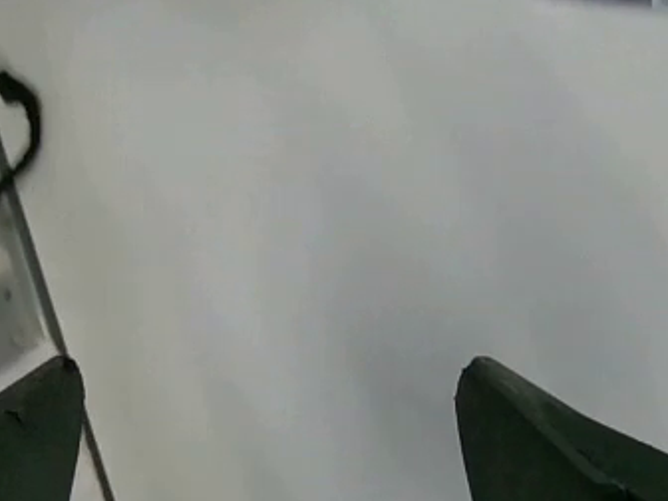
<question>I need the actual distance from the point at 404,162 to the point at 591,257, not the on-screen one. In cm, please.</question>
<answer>9.9cm</answer>
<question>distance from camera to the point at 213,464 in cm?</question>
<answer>39.5cm</answer>
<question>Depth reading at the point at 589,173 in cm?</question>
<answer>34.2cm</answer>
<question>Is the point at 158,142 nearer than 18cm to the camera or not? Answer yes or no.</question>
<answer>No</answer>
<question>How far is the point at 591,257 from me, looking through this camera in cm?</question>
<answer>33.5cm</answer>
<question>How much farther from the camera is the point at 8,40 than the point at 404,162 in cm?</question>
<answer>14.7cm</answer>
